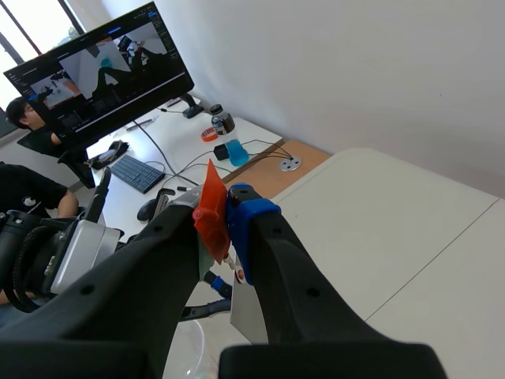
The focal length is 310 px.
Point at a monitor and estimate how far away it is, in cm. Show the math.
Position in the image: (97, 82)
Edges: (38, 113), (174, 46)
Size in the image = √((174 - 38)² + (113 - 46)²) = 152 px
Real size ≈ 59.5 cm
Depth = focal length × real size / size in the image = 310 × 59.5 / 152 = 121.3 cm
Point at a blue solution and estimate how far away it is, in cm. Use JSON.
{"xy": [239, 157], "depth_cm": 108.4}
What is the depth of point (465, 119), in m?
0.544
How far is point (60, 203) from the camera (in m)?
1.357
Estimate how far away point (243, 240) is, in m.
0.105
